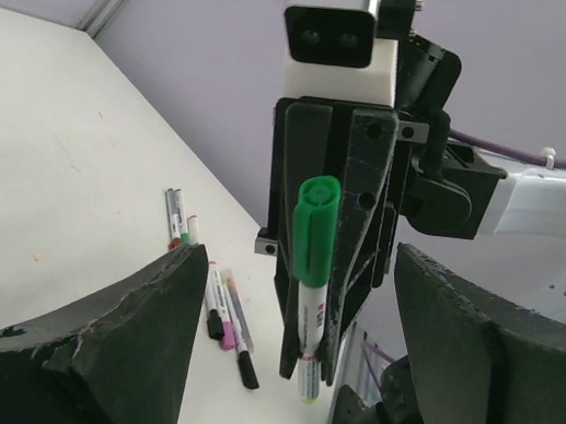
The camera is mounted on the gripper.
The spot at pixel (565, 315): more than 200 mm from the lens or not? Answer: yes
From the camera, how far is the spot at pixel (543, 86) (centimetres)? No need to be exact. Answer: about 61 cm
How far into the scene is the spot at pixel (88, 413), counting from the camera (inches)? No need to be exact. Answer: about 3 in
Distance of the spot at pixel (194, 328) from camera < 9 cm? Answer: no
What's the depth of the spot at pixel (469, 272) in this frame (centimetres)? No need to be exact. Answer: about 71 cm
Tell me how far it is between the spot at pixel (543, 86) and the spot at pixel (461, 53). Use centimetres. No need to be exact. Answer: about 13 cm
